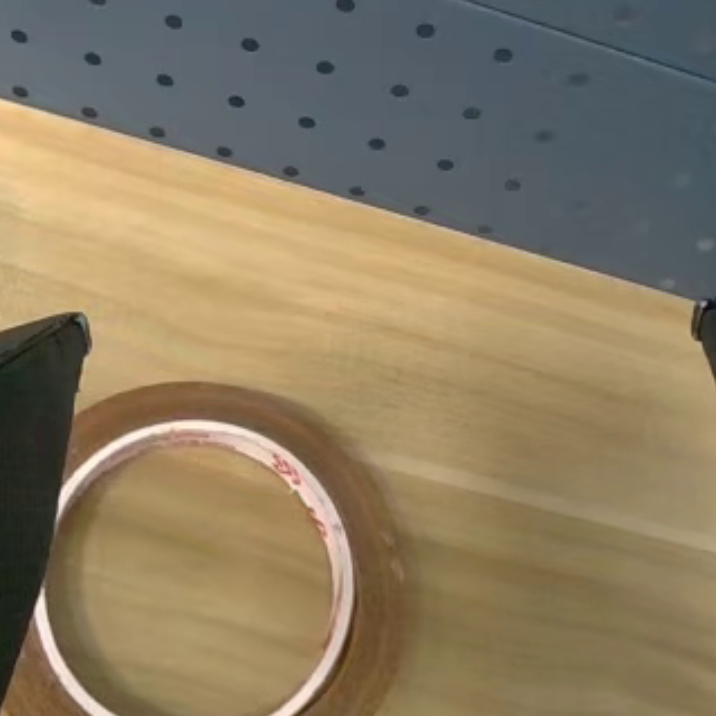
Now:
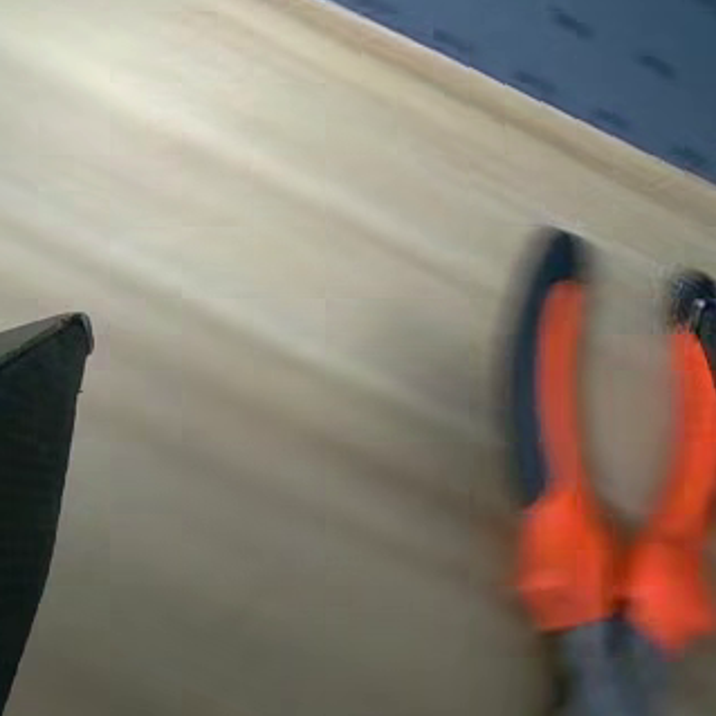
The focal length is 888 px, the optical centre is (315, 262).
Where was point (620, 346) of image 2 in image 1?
out of view
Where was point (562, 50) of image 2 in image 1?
out of view
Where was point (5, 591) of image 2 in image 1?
on the gripper
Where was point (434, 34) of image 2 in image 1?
out of view
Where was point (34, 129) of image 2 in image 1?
out of view
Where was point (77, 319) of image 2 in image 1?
on the gripper
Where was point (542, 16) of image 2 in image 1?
out of view
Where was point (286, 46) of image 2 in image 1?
out of view
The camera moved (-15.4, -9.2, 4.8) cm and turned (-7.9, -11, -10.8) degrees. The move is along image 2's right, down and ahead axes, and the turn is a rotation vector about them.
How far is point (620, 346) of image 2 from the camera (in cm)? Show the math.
In image 1: out of view, so can't triangulate
Depth by eye ≈ 22.5 cm
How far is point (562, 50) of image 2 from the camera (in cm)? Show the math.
In image 1: out of view, so can't triangulate
Depth by eye ≈ 23.3 cm
